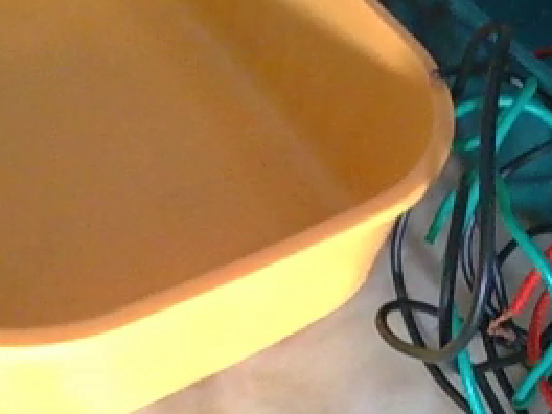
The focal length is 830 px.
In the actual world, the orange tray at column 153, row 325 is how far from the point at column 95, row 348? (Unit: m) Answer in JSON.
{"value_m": 0.013}
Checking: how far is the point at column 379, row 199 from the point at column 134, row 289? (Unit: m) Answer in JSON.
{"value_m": 0.088}
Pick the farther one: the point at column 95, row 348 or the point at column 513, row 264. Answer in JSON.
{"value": "point at column 513, row 264"}
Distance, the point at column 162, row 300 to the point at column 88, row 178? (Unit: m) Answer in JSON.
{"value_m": 0.113}
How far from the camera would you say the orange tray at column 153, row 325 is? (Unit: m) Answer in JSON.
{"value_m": 0.174}
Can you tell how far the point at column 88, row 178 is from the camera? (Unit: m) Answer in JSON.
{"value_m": 0.278}
